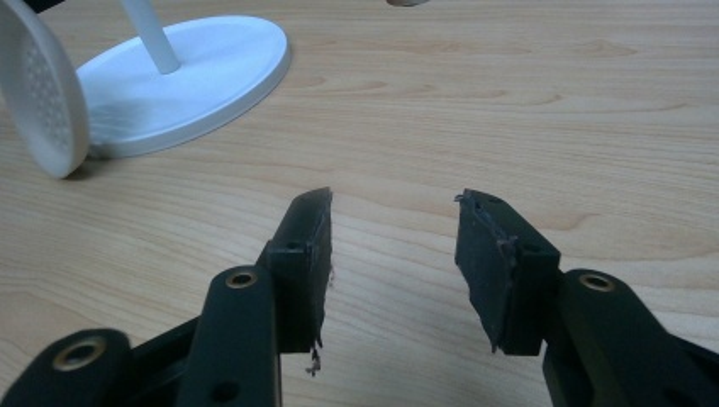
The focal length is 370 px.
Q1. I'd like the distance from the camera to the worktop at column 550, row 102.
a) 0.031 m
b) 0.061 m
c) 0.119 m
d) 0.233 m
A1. d) 0.233 m

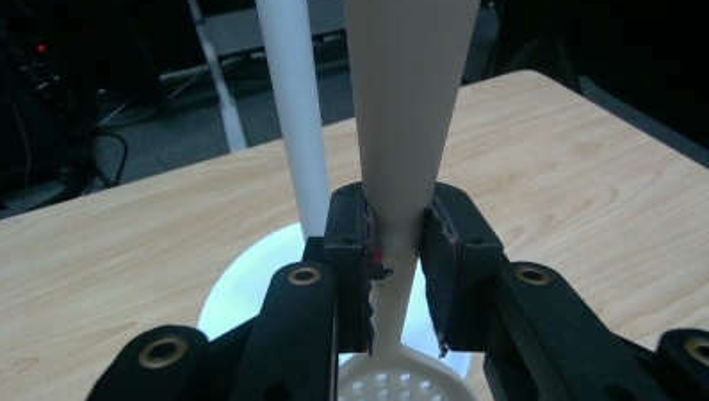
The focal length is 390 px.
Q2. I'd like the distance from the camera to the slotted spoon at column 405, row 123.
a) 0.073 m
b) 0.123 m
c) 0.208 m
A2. a) 0.073 m

